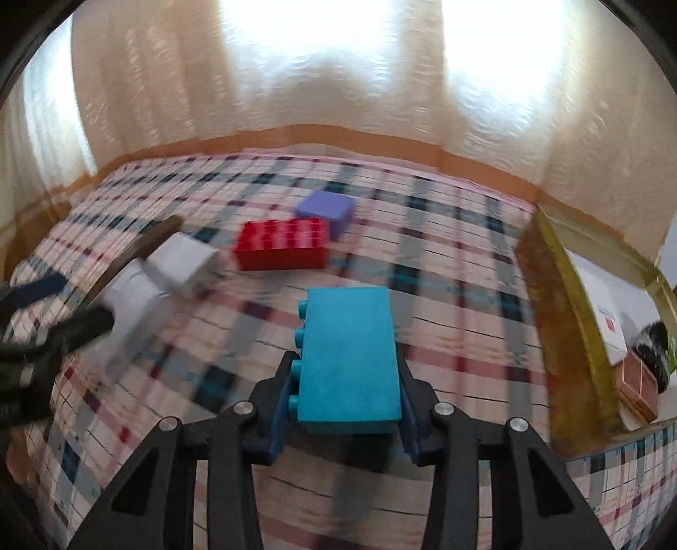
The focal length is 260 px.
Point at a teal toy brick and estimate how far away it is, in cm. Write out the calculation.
Location: (349, 360)
Edges: (294, 360), (397, 360)
Apparent size = 397 - 294 = 103 px
True size ≈ 4.1 cm
Distance = focal length × true size / apparent size = 260 × 4.1 / 103 = 10.3 cm
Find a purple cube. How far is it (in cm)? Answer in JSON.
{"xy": [326, 210], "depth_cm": 18.9}
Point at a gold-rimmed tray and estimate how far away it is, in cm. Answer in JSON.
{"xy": [563, 305], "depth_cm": 11.7}
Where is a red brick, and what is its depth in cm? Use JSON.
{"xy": [282, 246], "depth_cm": 16.5}
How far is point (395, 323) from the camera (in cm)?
14.9
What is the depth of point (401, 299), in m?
0.16
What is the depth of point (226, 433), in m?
0.06
